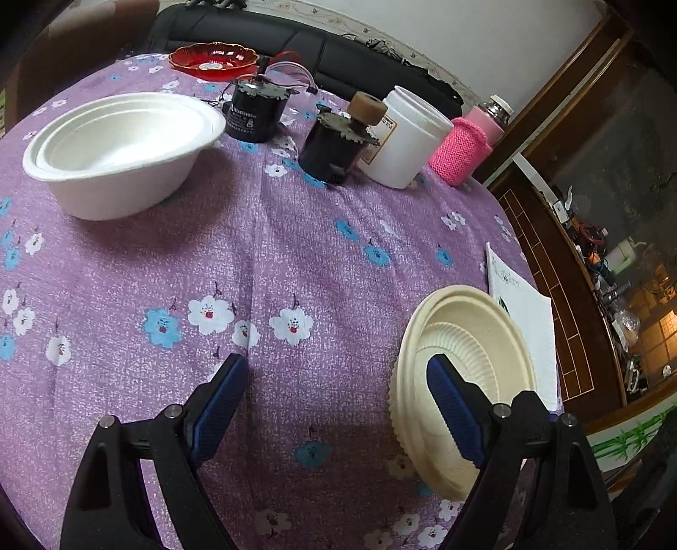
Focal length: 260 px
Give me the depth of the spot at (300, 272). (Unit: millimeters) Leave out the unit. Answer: 169
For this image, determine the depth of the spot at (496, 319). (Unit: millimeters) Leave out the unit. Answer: 174
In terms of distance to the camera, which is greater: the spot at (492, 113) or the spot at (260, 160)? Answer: spot at (492, 113)
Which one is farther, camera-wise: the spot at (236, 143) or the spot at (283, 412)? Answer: spot at (236, 143)
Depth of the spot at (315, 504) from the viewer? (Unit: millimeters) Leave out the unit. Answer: 100
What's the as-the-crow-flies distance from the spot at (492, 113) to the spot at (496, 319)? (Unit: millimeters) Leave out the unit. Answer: 337
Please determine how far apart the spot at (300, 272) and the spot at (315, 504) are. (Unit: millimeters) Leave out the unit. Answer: 142
